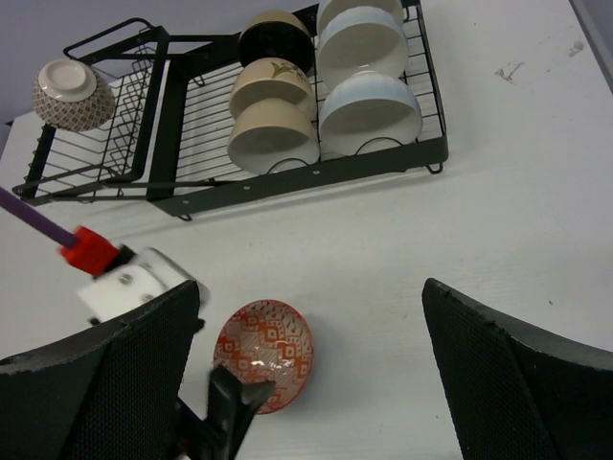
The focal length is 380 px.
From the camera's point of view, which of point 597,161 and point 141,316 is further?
point 597,161

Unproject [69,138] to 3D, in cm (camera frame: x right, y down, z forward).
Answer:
(-49.1, -19.6, 74.7)

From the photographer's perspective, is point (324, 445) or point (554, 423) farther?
point (324, 445)

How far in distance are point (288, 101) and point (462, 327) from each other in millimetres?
410

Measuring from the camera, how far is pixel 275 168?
51.1cm

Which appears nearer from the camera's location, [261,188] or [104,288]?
[104,288]

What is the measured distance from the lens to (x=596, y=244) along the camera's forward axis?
37.2cm

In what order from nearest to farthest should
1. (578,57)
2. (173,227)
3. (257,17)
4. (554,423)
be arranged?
1. (554,423)
2. (578,57)
3. (257,17)
4. (173,227)

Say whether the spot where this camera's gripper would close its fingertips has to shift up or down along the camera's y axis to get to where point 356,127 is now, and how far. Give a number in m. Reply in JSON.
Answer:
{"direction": "up", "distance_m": 0.140}

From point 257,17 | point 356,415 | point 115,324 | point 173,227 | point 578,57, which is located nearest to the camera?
point 115,324

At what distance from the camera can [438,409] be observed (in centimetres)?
36.9

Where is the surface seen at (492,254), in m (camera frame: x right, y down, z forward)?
(0.192, 0.020, 0.403)

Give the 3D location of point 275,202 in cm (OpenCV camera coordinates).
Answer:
(-5.4, -4.6, 52.4)

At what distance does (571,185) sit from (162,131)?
1.764ft

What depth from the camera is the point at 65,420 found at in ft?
0.226

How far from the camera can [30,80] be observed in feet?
2.517

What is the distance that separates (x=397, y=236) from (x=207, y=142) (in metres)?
0.349

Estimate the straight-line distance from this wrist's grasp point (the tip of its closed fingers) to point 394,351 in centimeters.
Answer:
28.8

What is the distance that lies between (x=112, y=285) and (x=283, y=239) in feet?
1.037

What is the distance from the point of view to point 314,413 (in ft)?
1.340

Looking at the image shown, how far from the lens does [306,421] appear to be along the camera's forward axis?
0.409m

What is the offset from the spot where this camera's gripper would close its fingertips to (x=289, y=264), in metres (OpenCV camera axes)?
(-0.030, 0.018, 0.334)

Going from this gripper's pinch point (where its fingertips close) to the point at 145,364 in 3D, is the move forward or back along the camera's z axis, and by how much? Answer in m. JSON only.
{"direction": "back", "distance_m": 0.049}

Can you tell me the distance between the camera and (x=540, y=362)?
2.86 inches

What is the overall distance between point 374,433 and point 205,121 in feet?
1.716

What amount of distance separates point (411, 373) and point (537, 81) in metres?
0.377

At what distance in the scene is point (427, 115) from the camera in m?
0.472
